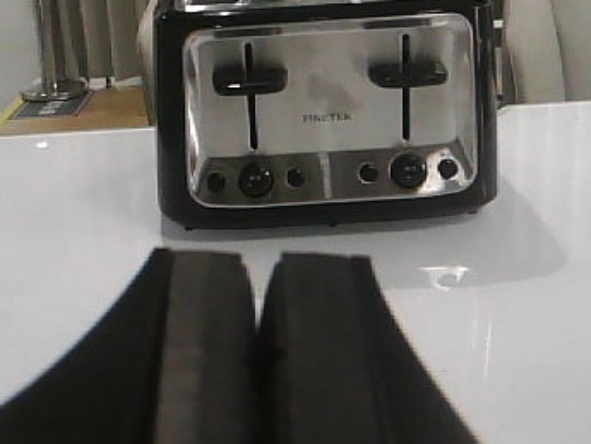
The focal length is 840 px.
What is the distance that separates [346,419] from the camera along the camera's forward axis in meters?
0.084

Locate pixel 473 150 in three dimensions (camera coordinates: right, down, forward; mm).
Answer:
(134, -55, 638)

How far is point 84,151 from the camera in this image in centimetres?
87.3

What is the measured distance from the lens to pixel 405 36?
0.604 meters

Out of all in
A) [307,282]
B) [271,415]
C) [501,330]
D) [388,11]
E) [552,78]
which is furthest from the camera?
[552,78]

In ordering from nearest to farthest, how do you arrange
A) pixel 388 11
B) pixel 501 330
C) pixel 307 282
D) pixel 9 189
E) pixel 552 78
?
pixel 307 282
pixel 501 330
pixel 388 11
pixel 9 189
pixel 552 78

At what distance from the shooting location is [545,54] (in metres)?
1.316

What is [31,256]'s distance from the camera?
25.33 inches

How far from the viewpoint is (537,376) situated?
18.62 inches

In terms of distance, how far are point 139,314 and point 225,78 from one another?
51.9cm

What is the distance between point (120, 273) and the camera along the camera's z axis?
61.0 cm

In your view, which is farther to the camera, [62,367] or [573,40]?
[573,40]

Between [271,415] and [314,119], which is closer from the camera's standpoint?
[271,415]

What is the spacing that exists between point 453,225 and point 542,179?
13.0 cm

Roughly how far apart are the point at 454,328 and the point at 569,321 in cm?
6.9

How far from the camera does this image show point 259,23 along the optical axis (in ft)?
1.953

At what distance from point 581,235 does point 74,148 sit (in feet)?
1.704

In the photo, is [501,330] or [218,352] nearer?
[218,352]

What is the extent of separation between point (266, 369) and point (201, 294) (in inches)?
0.64

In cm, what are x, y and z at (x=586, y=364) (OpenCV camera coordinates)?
(15.9, 7.6, 48.1)

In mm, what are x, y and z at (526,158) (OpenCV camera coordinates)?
(214, -59, 789)

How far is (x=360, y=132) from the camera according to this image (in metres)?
0.633

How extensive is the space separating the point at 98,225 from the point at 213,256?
1.947 ft
